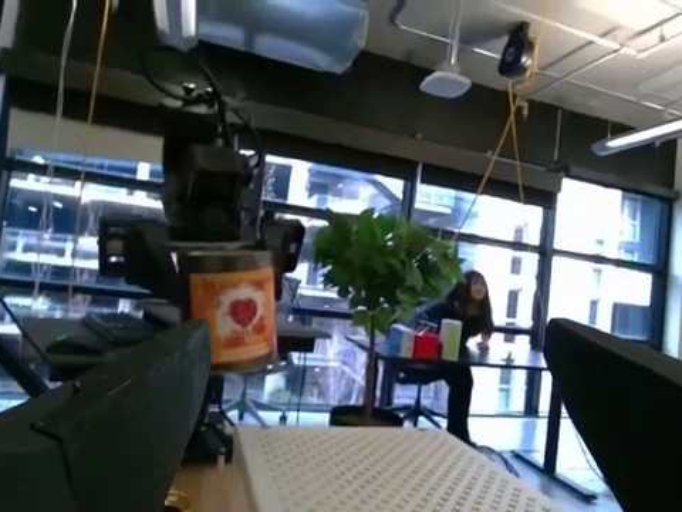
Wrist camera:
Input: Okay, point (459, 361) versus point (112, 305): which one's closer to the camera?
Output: point (459, 361)
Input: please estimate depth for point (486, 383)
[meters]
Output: 4.03
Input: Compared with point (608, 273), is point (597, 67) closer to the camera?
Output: Yes
